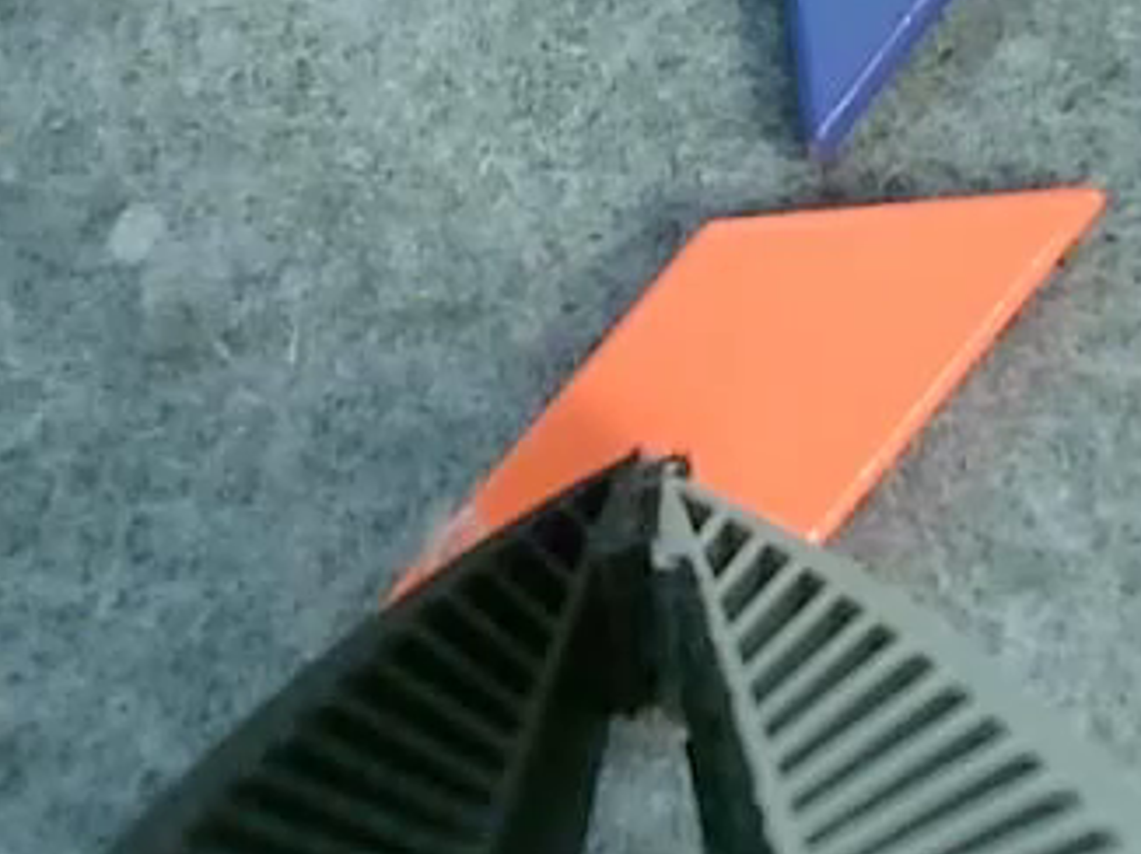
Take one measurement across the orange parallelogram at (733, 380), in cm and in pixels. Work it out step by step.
Actual size ≈ 2.5 cm
Opposite edges: (639, 300), (866, 493)
Size in pixels = sqrt((866 - 639)^2 + (493 - 300)^2) = 298 px
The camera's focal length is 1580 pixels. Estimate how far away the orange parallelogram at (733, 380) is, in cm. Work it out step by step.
Distance from the camera = focal length * actual size / size in pixels = 1580 * 2.5 / 298 = 13.3 cm
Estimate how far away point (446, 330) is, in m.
0.145
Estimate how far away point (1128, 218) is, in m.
0.140
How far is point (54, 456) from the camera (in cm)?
14.6
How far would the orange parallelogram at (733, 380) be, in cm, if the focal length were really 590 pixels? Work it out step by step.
Distance from the camera = focal length * actual size / size in pixels = 590 * 2.5 / 298 = 4.9 cm
